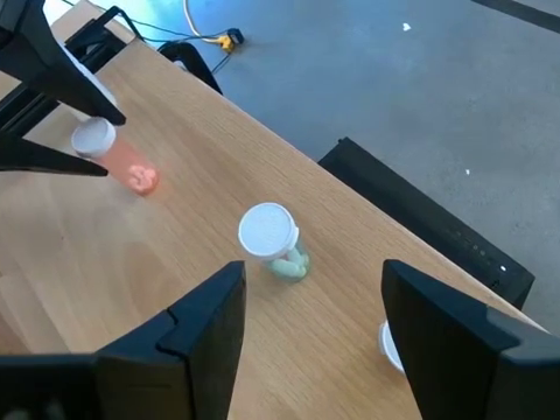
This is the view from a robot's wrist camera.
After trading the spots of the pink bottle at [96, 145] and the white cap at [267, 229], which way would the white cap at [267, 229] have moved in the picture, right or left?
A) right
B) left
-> B)
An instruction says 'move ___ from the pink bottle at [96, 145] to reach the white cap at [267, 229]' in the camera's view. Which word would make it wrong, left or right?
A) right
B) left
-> B)
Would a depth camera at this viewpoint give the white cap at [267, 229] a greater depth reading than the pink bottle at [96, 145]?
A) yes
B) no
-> B)
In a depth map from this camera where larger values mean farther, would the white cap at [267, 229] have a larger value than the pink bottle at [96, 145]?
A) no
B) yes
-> A)
